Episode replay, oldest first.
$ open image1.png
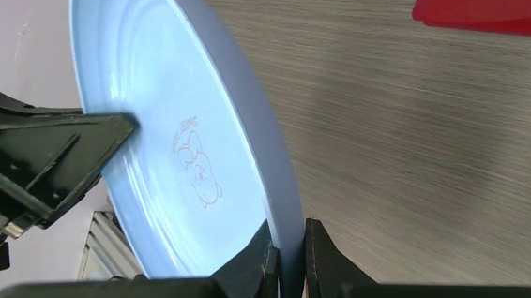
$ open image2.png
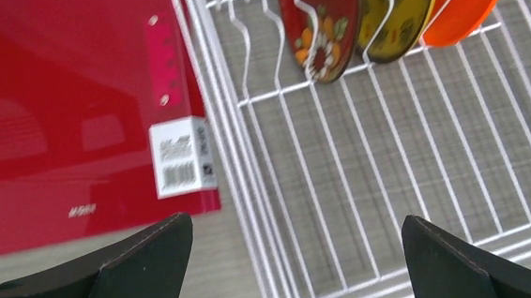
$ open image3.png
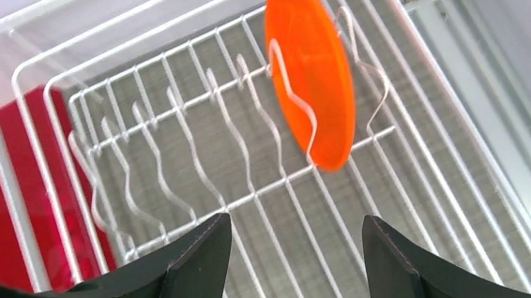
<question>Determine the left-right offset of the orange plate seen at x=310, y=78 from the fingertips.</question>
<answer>8 millimetres right.</answer>
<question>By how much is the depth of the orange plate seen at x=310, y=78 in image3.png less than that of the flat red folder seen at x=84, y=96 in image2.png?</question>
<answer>86 millimetres.</answer>
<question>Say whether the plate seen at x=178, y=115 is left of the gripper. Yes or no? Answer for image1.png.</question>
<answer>Yes.</answer>
